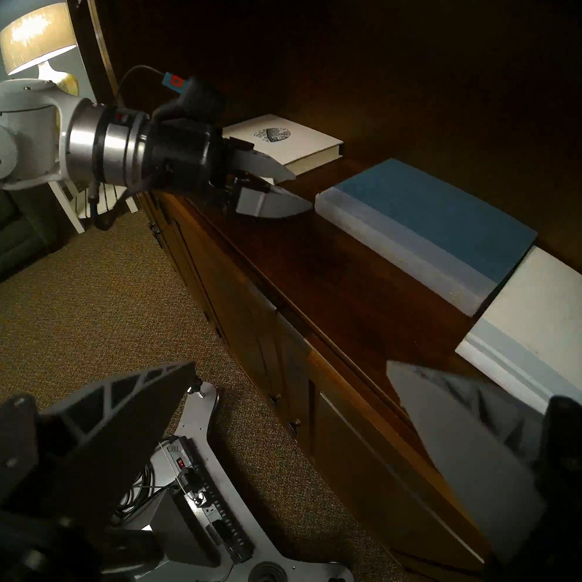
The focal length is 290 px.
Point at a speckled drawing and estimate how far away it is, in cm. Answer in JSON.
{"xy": [273, 134], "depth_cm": 53.5}
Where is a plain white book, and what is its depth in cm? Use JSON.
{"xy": [552, 334], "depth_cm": 23.3}
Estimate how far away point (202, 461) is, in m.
0.789
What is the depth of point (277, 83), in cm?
54.9
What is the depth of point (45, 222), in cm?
152.5
